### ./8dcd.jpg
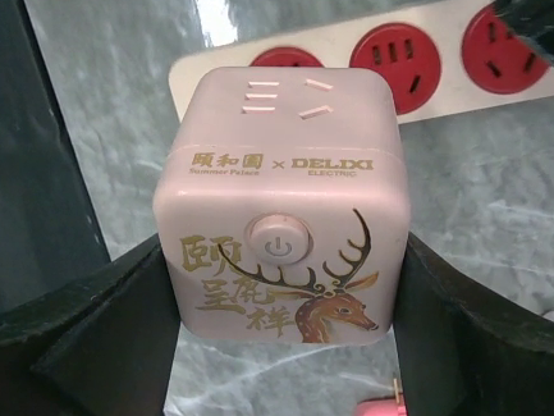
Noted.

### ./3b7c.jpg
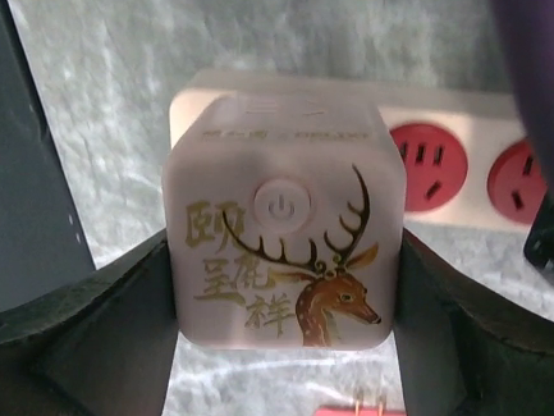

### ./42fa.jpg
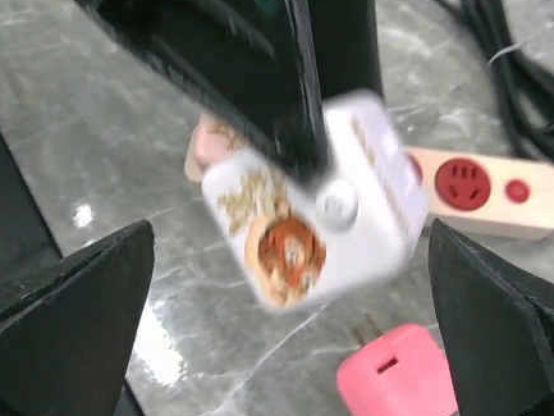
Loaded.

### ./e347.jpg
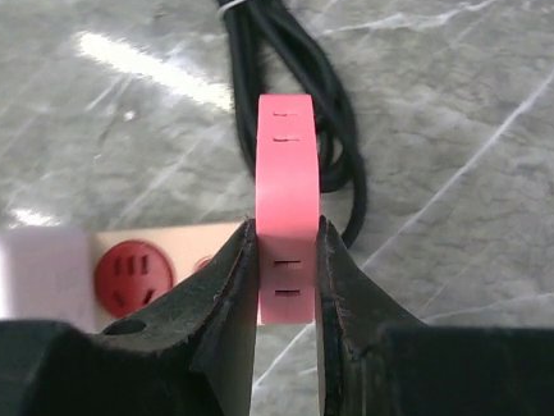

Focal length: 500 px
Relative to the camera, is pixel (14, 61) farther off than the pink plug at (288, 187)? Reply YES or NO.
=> YES
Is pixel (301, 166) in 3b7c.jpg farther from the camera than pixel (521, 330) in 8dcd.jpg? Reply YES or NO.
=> YES
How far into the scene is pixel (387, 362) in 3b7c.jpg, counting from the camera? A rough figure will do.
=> 274 millimeters
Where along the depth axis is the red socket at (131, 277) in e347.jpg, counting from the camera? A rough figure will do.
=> 227 millimeters
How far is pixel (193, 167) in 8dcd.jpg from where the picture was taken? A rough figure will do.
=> 110 millimeters
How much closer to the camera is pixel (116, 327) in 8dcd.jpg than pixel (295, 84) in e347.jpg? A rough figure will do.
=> 152 millimeters
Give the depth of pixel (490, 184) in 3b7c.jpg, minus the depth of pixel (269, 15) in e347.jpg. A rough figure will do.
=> -46 millimeters
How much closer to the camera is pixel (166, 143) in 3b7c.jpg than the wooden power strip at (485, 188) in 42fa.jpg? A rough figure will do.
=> 91 millimeters
